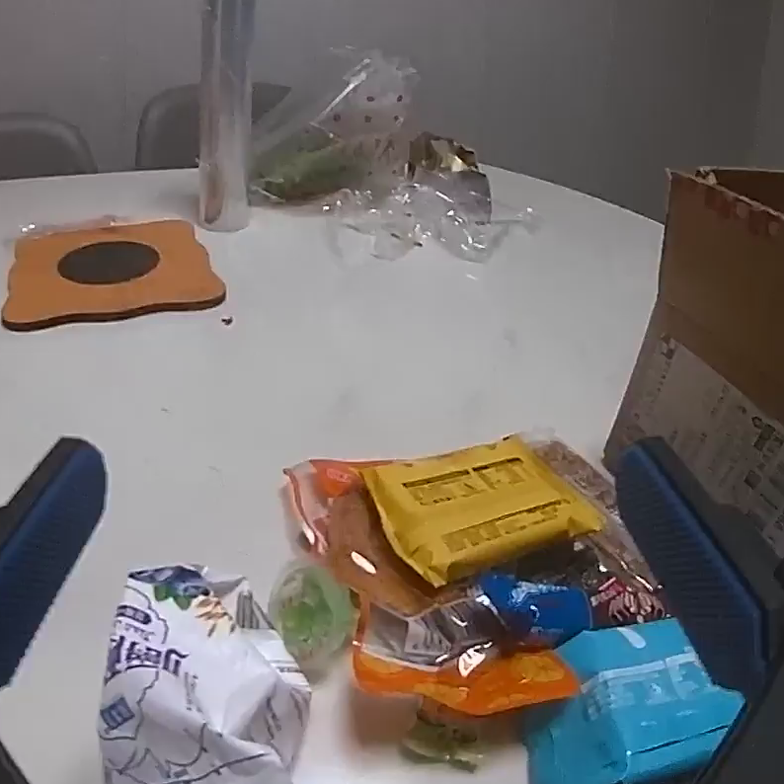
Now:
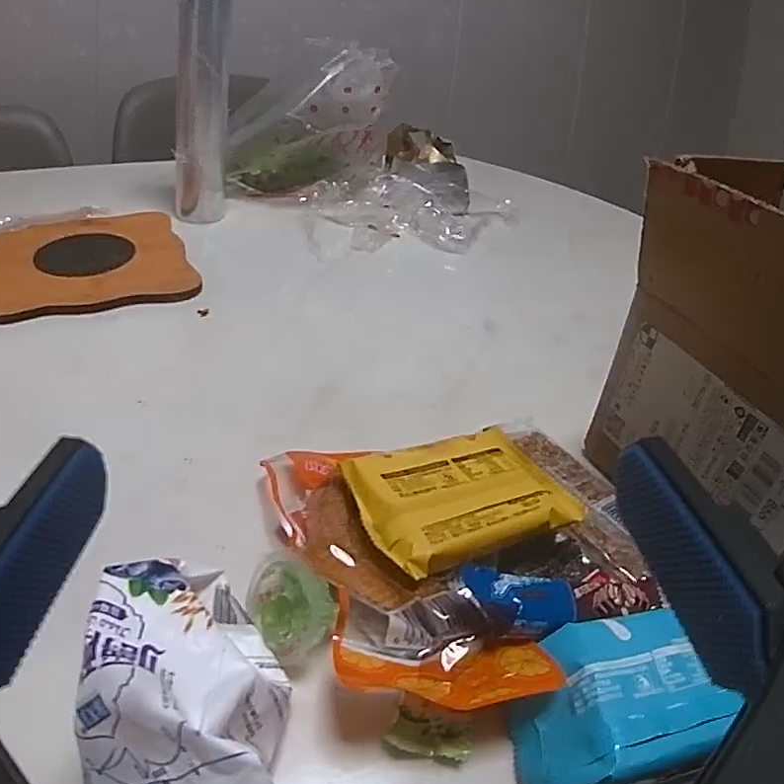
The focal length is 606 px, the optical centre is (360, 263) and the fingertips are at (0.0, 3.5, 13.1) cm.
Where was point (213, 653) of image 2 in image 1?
[235, 657]
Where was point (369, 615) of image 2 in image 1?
[389, 621]
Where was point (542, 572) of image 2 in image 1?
[559, 580]
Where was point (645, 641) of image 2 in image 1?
[659, 649]
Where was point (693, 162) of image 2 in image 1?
[713, 173]
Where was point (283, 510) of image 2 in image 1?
[306, 518]
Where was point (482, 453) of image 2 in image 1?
[502, 462]
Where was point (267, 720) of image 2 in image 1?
[287, 723]
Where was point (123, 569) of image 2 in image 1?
[148, 574]
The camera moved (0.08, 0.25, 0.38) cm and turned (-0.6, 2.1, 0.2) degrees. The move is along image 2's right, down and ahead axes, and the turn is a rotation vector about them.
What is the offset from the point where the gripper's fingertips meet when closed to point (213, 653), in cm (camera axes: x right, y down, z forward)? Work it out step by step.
In image 1: (235, 657)
Lens distortion: too large to triangulate
Depth by eye ≈ 16.2 cm
Right of the camera ≈ -4.8 cm
Down from the camera ≈ 12.6 cm
From the fingertips = (right, down, depth) − fingertips = (-4.8, 12.6, 16.2) − (0.0, 3.5, 13.1) = (-4.8, 9.1, 3.1) cm
Would the fingertips close on that exact spot? no
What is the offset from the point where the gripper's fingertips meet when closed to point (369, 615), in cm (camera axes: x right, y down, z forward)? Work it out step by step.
In image 1: (389, 621)
Lens distortion: too large to triangulate
Depth by eye ≈ 19.8 cm
Right of the camera ≈ 0.3 cm
Down from the camera ≈ 13.1 cm
From the fingertips = (right, down, depth) − fingertips = (0.3, 13.1, 19.8) − (0.0, 3.5, 13.1) = (0.3, 9.6, 6.7) cm
Would the fingertips close on that exact spot? no
